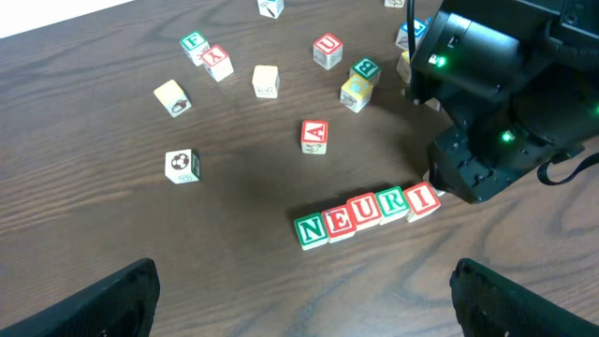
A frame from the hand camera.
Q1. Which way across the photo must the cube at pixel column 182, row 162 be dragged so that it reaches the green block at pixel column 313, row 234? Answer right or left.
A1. Right

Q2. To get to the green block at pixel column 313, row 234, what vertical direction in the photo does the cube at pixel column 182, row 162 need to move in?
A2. Down

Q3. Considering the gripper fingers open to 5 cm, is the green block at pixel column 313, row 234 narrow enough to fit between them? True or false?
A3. True

